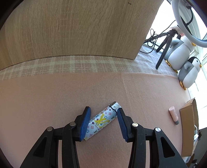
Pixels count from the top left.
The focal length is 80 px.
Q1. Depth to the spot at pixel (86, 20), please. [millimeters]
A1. 102 mm

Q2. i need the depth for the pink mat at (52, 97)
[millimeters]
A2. 112 mm

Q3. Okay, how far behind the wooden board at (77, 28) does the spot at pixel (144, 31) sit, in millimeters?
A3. 27 mm

